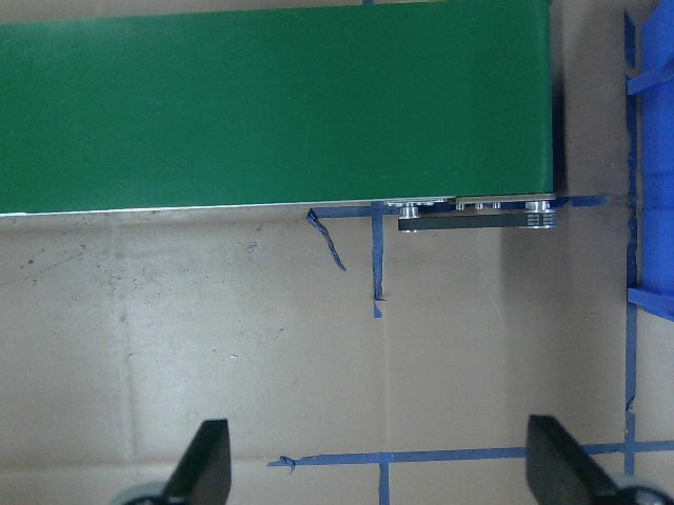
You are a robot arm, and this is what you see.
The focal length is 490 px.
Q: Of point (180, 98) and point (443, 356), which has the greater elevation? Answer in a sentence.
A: Point (180, 98) is higher.
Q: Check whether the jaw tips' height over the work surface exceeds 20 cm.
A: yes
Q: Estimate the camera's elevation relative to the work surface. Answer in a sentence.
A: The camera is at 46.3 cm.
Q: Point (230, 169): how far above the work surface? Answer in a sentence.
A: Its height is 6.8 cm.
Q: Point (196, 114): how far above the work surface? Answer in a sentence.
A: Its height is 6.7 cm.
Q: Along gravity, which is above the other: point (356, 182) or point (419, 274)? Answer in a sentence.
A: It's point (356, 182).
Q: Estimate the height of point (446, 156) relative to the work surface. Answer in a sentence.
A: Its height is 6.9 cm.
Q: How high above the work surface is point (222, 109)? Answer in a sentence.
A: It's 6.7 cm up.
